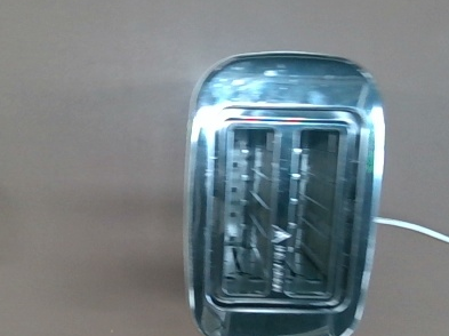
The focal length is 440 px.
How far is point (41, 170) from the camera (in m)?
0.542
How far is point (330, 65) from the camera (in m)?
0.340
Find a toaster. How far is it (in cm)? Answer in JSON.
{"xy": [283, 234], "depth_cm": 36.1}
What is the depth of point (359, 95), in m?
0.339
